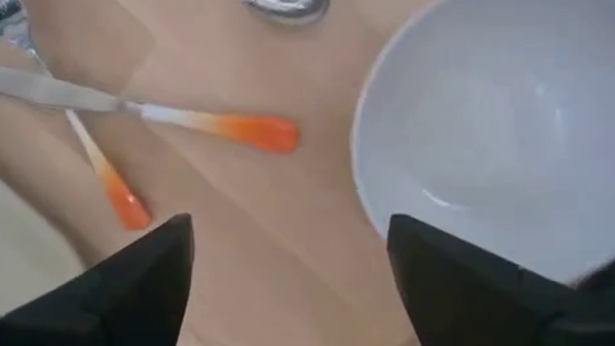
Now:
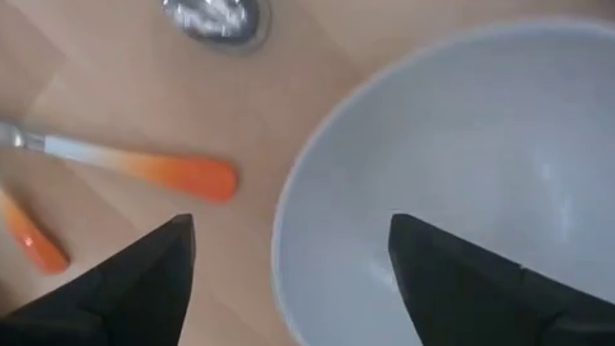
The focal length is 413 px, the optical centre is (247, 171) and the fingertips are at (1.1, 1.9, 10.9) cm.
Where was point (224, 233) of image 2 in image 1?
[287, 183]
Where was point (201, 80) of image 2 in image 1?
[269, 52]
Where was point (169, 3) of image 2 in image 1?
out of view
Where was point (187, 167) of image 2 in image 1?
[255, 123]
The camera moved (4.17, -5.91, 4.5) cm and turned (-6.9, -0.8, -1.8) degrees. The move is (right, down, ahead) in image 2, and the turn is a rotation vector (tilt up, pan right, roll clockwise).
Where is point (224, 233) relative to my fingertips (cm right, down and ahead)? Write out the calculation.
Match in image 1: (287, 183)
Lens distortion: small
Without the rotation = (287, 183) rotated by (6.9, 0.8, 1.8) degrees = (293, 134)
Disparity in y = 134 - 233 = -99 px
Pixels from centre = 134 - 171 = -37 px
Depth = (focal length * move down - pixels from centre * move ahead) / disparity = (413 * (-5.91) - (-37) * 4.5) / (-99) = (-2440.83 - (-166.5)) / (-99) = -2274.33 / (-99) = 23.0 cm
Right of the camera = (x - centre x) * depth / focal length = (224 - 247) * 23.0 / 413 = -1.3 cm
Down from the camera = (y - centre y) * depth / focal length = (233 - 171) * 23.0 / 413 = 3.5 cm
Offset = (right, down, depth) - fingertips = (-1.3, 3.5, 23.0) - (1.1, 1.9, 10.9) = (-2.4, 1.6, 12.1) cm
If I closed now, would that point be between the fingertips? no
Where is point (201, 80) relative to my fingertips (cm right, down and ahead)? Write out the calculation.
Match in image 1: (269, 52)
Lens distortion: small
Without the rotation = (269, 52) rotated by (6.9, 0.8, 1.8) degrees = (281, -3)
Disparity in y = -3 - 80 = -83 px
Pixels from centre = -3 - 171 = -174 px
Depth = (focal length * move down - pixels from centre * move ahead) / disparity = (413 * (-5.91) - (-174) * 4.5) / (-83) = (-2440.83 - (-783)) / (-83) = -1657.83 / (-83) = 20.0 cm
Right of the camera = (x - centre x) * depth / focal length = (201 - 247) * 20.0 / 413 = -2.2 cm
Down from the camera = (y - centre y) * depth / focal length = (80 - 171) * 20.0 / 413 = -4.4 cm
Offset = (right, down, depth) - fingertips = (-2.2, -4.4, 20.0) - (1.1, 1.9, 10.9) = (-3.3, -6.3, 9.1) cm
If I closed now, would that point be between the fingertips? no
